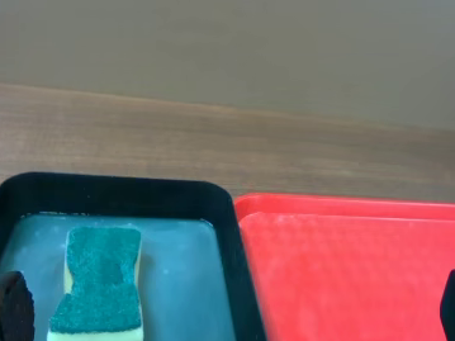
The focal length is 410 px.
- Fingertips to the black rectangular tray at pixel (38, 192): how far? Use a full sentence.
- The black rectangular tray at pixel (38, 192) sits 29.8 cm from the gripper's fingertips.
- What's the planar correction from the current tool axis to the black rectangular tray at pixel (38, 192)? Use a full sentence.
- It's 16.6 cm to the left and 11.2 cm down in the gripper's frame.
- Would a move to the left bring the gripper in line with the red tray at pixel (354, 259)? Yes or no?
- no
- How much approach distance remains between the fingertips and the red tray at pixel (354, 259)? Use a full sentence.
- Along where the gripper points, the separation between its tips and the red tray at pixel (354, 259) is 22.4 cm.
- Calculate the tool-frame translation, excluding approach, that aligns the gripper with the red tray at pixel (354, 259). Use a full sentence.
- It's 10.7 cm to the right and 18.6 cm down in the gripper's frame.
